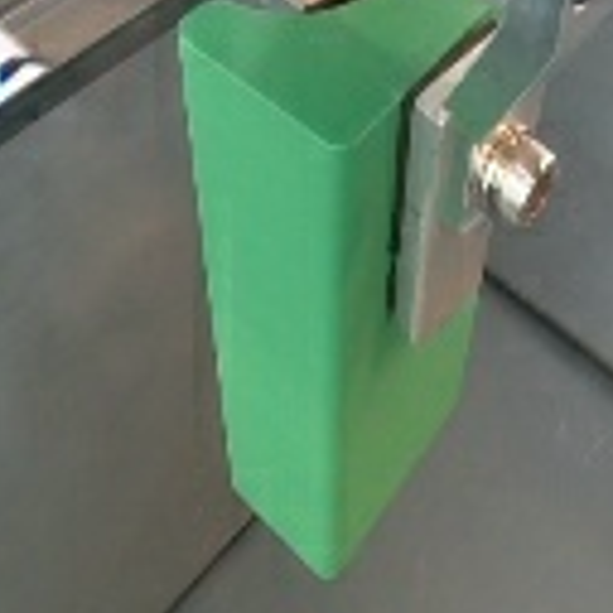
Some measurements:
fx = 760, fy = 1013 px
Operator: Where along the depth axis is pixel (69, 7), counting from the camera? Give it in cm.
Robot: 92.6 centimeters
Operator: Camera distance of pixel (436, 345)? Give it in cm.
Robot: 18.5 centimeters
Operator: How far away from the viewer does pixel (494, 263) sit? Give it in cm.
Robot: 55.8 centimeters
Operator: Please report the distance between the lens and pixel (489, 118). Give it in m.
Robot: 0.120 meters
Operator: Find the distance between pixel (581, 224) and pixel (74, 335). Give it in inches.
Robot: 13.4 inches
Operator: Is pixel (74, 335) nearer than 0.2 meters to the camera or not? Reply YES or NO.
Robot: NO
